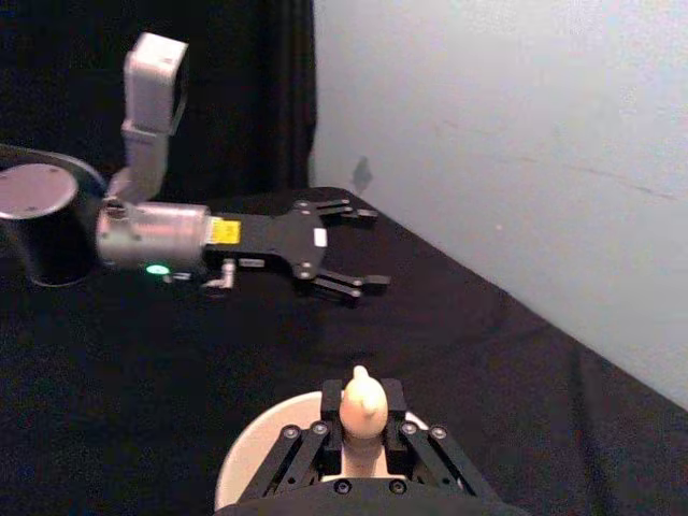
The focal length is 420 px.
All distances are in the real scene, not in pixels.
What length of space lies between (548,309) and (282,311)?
12.33 inches

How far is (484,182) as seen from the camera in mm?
553

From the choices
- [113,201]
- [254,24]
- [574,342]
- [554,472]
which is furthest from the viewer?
[254,24]

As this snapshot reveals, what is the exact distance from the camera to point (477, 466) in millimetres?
320

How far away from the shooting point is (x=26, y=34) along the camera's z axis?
69.3cm

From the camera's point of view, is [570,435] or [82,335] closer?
[570,435]

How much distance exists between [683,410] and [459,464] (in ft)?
1.27

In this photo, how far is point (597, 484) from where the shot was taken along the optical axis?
0.31 metres

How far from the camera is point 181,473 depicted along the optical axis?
0.979 feet

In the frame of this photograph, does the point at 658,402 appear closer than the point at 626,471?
No

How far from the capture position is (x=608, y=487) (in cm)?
31.0

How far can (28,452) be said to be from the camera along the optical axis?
305mm

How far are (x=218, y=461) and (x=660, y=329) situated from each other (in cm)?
40.9

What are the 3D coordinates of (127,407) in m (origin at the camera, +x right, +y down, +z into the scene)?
(-0.176, 0.123, 0.345)

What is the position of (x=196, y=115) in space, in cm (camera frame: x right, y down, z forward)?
(-29.8, -29.3, 86.5)

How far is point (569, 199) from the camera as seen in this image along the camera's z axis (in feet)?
1.49

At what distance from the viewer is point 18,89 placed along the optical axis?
71.8 centimetres

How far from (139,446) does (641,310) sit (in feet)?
1.51

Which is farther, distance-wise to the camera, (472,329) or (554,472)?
(472,329)

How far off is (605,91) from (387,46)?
1.222 ft

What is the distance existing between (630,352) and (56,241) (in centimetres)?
52.3

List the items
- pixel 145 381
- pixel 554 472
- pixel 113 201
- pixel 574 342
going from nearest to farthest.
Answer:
1. pixel 113 201
2. pixel 554 472
3. pixel 145 381
4. pixel 574 342

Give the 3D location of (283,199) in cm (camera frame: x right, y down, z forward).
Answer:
(-11.0, -11.1, 80.0)
